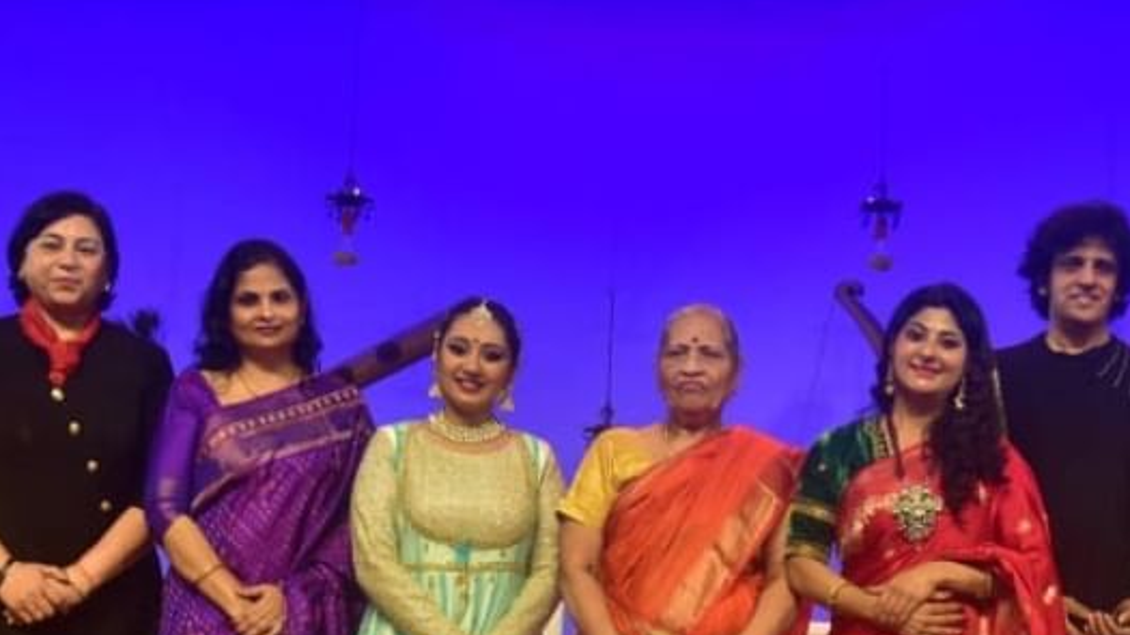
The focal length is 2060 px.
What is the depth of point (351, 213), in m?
7.19
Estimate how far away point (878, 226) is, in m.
7.13
